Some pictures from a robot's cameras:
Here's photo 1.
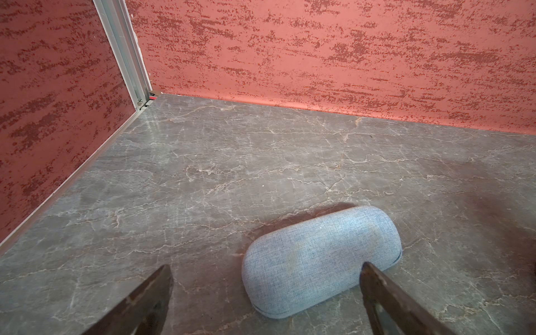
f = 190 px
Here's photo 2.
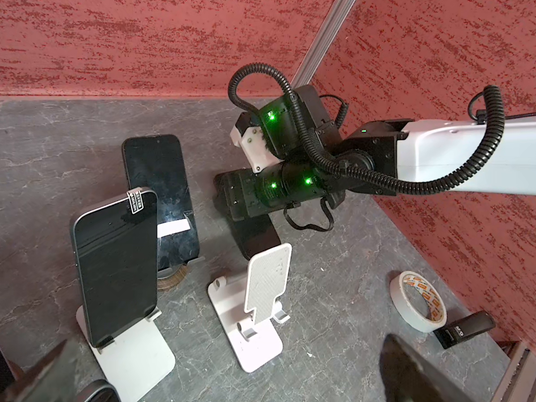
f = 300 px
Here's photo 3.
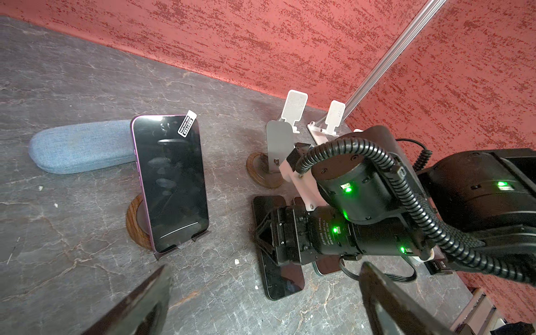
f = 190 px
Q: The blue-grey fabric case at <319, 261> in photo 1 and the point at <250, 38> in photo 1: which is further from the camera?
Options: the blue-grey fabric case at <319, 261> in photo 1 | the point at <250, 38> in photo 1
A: the point at <250, 38> in photo 1
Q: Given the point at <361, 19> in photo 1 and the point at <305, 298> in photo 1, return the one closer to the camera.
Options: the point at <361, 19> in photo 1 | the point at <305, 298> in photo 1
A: the point at <305, 298> in photo 1
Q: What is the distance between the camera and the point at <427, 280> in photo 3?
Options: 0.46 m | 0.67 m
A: 0.46 m
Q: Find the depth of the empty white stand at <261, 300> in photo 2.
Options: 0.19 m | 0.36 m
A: 0.36 m
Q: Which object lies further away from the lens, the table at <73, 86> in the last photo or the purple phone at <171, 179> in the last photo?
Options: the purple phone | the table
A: the table
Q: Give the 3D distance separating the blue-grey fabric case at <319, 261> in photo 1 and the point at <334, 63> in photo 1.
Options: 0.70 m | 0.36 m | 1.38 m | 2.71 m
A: 0.36 m
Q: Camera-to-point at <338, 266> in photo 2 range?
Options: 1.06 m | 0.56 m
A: 0.56 m
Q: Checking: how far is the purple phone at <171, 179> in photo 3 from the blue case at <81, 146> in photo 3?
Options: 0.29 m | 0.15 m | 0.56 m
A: 0.15 m
